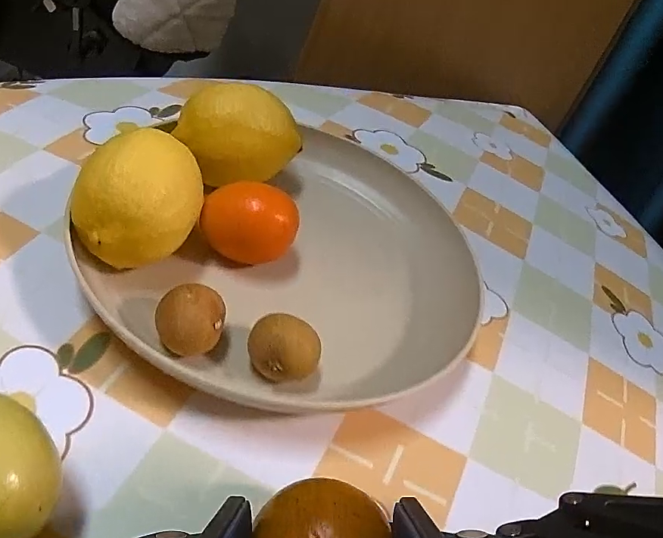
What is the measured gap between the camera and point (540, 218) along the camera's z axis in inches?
16.11

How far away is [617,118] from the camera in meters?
0.588

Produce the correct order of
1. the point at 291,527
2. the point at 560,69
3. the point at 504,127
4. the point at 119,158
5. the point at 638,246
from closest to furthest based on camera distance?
the point at 291,527, the point at 119,158, the point at 638,246, the point at 504,127, the point at 560,69

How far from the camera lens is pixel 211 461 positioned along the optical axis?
19.2cm

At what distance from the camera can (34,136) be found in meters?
0.302

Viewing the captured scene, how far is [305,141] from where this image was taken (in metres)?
0.332

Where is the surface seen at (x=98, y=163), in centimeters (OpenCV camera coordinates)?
(-9.2, -4.5, 21.2)

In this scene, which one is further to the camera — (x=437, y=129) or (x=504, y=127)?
(x=504, y=127)

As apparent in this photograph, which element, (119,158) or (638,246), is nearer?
(119,158)

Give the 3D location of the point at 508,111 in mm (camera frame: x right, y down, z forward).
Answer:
(192, -179, 589)

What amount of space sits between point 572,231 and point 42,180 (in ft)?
1.199

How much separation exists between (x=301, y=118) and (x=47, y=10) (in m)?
0.565

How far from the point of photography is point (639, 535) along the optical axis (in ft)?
0.463

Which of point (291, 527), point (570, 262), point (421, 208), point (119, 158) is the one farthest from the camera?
point (570, 262)

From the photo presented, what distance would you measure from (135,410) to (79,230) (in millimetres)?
78

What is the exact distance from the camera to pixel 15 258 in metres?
0.231

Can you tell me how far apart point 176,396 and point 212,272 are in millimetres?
66

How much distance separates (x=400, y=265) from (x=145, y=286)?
0.133 metres

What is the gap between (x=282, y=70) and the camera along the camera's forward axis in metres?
1.261

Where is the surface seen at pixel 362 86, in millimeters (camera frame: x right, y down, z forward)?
(36, -215, 639)

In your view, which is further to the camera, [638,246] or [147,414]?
[638,246]

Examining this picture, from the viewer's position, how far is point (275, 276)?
0.264 metres

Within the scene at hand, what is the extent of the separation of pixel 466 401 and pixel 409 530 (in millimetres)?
133
